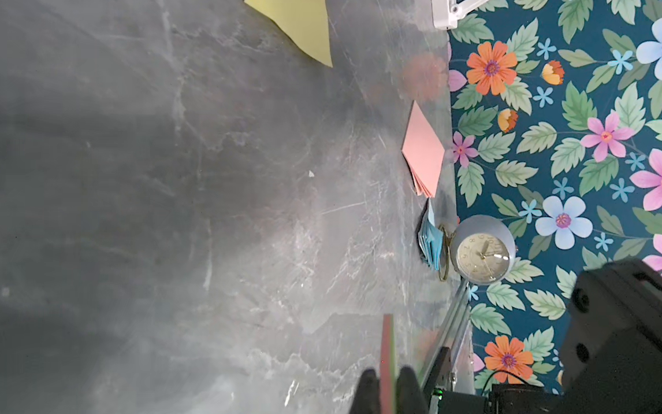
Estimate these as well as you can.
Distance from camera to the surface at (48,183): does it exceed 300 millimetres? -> No.
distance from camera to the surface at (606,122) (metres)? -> Depth: 0.560 metres.
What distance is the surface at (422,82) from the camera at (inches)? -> Around 18.3 inches.
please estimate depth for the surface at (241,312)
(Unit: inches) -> Looks like 7.5 inches.
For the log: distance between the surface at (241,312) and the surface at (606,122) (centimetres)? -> ~63.8 centimetres
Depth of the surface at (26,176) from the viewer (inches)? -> 4.7 inches, roughly.
